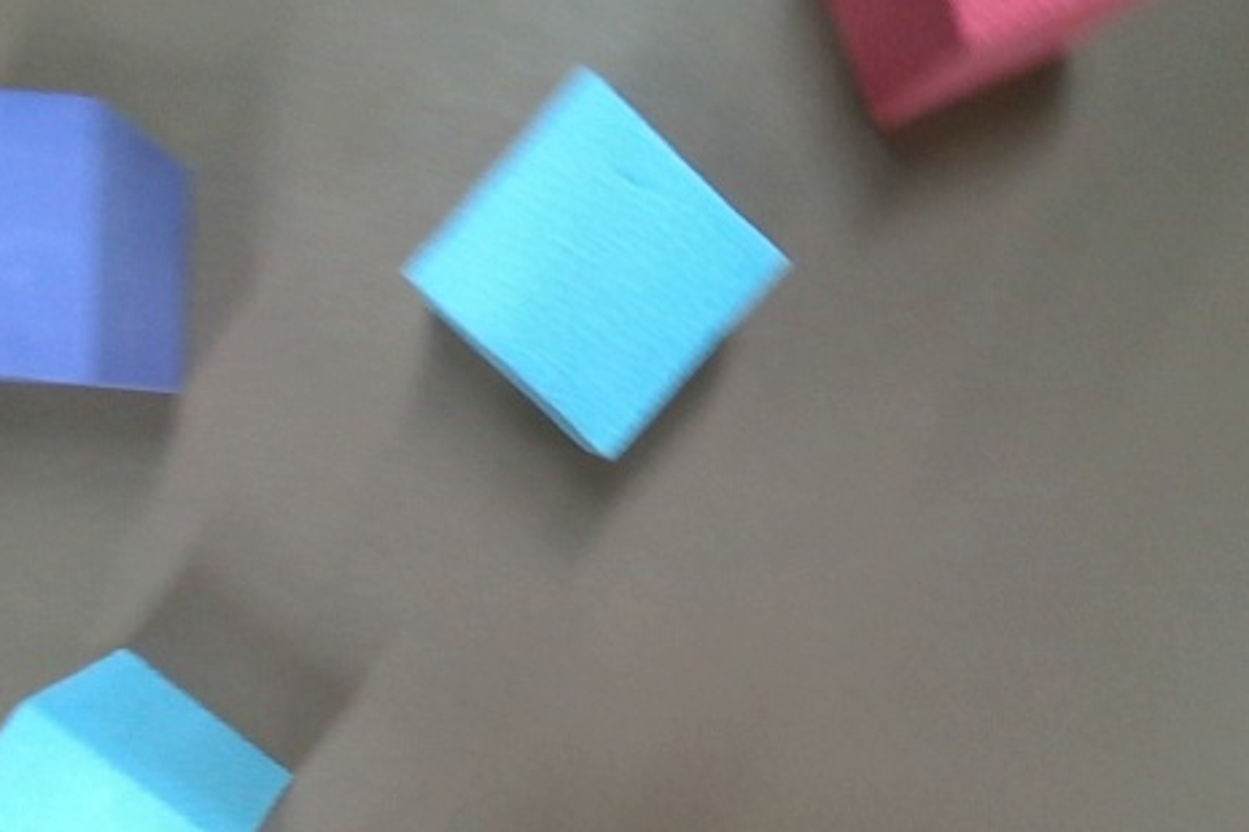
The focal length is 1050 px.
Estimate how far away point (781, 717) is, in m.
0.304
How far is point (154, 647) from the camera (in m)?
0.290
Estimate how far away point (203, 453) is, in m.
0.285
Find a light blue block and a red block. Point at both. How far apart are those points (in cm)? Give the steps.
Light blue block: pixel (593, 265), depth ≈ 22.5 cm
Red block: pixel (954, 6), depth ≈ 22.3 cm
Offset in the image plane ≈ 9.6 cm
Depth offset = 22.5 - 22.3 = 0.2 cm
Distance = sqrt(offset in the image plane^2 + depth offset^2) = sqrt(9.6^2 + 0.2^2) = 9.6 cm
